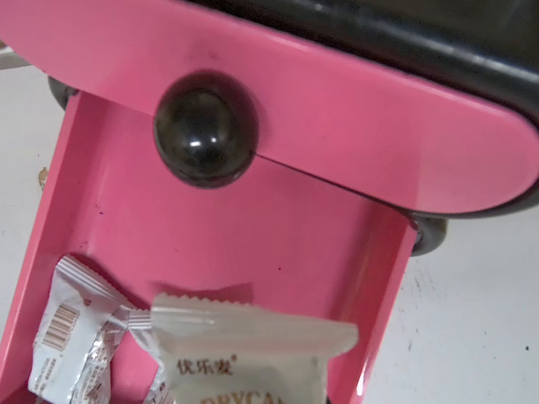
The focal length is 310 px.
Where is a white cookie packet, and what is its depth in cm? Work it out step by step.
Pixel: (84, 322)
Endpoints: (36, 333), (114, 351)
Apparent size = sqrt((114 - 36)^2 + (351 - 333)^2) = 80 px
Physical size ≈ 4.0 cm
Distance from the camera = focal length * physical size / apparent size = 310 * 4.0 / 80 = 15.5 cm
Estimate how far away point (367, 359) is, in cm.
13.7
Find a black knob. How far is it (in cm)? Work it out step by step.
Pixel: (204, 118)
Endpoints: (154, 130), (257, 130)
Apparent size = 257 - 154 = 103 px
Physical size ≈ 2.8 cm
Distance from the camera = focal length * physical size / apparent size = 310 * 2.8 / 103 = 8.4 cm
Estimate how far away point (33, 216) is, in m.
0.248
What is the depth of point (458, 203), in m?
0.103
